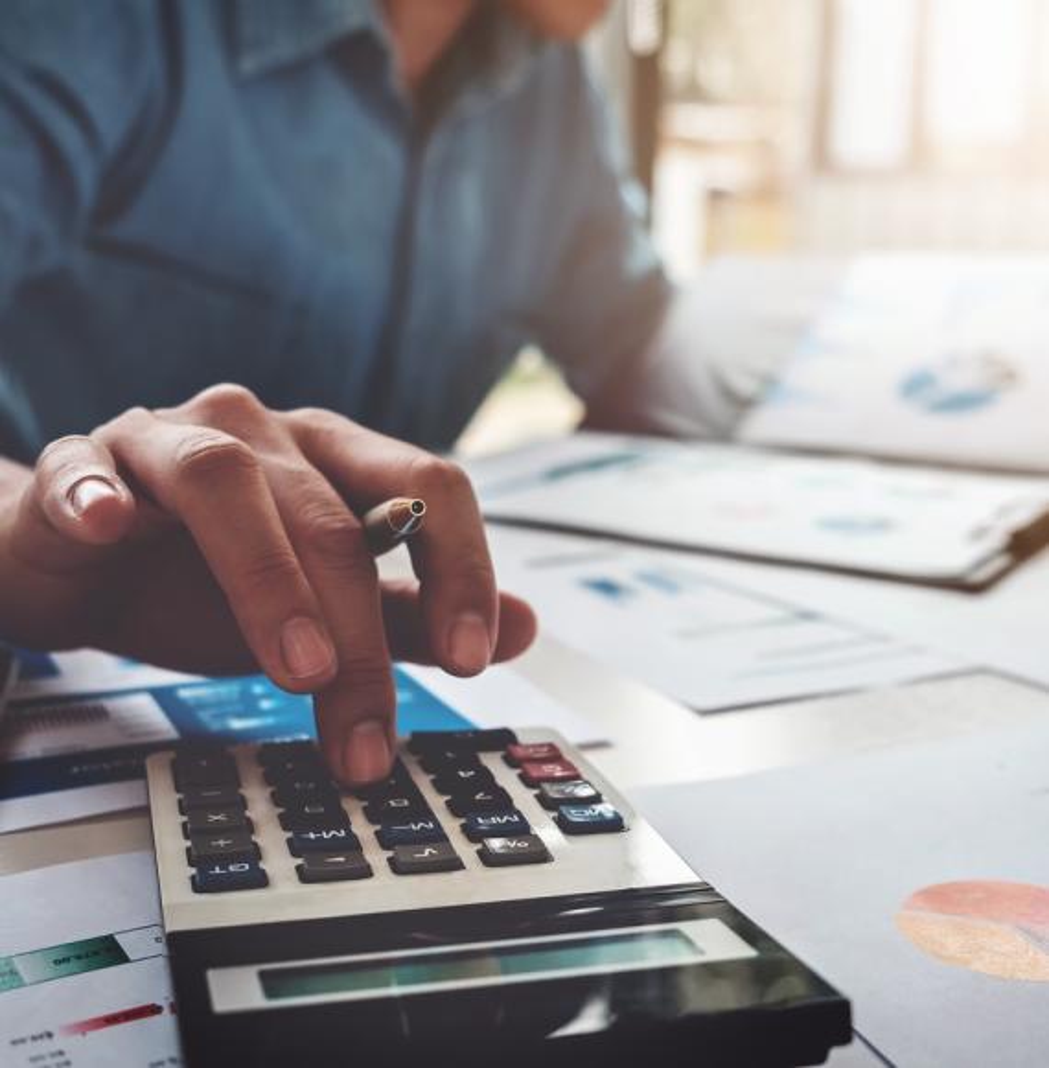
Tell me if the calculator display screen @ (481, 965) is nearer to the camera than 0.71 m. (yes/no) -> Yes
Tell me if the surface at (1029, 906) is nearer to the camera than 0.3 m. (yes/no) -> No
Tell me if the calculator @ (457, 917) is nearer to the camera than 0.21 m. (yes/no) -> No
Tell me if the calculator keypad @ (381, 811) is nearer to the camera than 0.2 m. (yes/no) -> No
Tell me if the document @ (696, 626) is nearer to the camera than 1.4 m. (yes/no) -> Yes
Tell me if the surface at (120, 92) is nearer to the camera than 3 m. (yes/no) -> Yes
